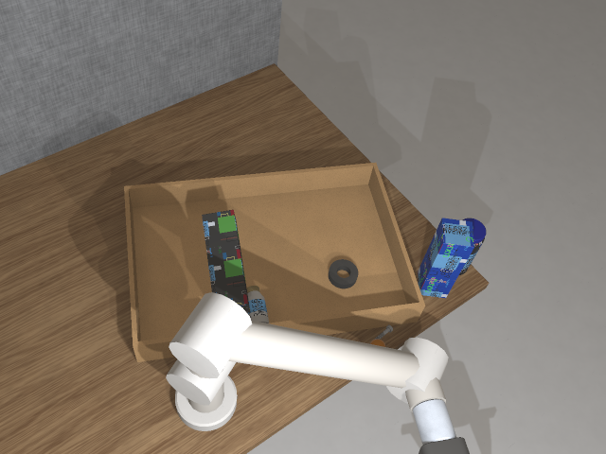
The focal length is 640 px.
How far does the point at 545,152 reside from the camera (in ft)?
8.596

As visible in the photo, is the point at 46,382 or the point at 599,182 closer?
the point at 46,382

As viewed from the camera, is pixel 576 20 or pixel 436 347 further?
pixel 576 20

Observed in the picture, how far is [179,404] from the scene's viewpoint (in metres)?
1.225

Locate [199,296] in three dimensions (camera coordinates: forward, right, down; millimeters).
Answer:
(1398, -225, 151)

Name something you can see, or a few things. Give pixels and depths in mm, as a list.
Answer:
- bottle (257, 305): 1349 mm

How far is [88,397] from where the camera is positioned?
125.2 centimetres

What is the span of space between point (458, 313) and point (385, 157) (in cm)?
70.4

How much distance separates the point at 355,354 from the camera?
3.682 feet

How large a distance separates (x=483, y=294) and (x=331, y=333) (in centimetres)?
99.4

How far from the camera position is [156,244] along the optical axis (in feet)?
4.807

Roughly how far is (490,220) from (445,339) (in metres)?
0.542

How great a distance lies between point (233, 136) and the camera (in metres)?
1.682

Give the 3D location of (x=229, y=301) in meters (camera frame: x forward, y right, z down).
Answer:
(0.992, -0.113, 0.115)

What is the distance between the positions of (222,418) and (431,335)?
1042 mm

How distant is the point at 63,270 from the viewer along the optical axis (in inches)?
55.47

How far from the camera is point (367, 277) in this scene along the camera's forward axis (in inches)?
57.70

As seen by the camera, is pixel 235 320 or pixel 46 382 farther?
pixel 46 382
